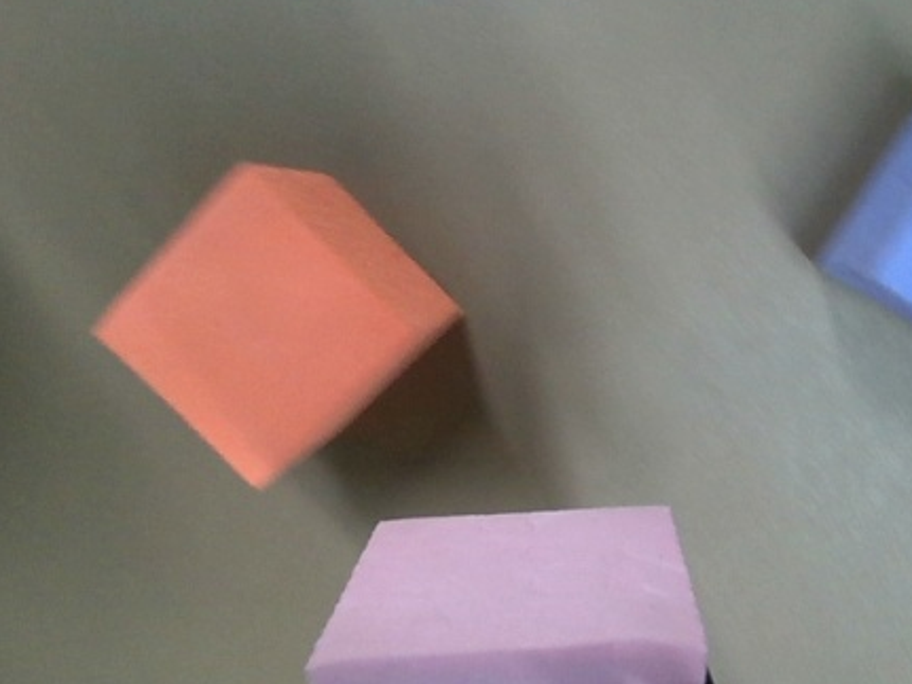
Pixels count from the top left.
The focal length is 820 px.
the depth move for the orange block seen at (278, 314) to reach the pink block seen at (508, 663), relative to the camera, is closer
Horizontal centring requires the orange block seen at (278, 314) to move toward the right.
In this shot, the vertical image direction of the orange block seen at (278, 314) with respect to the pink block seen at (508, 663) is up.
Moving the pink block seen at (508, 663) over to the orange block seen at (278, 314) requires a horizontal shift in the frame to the left.
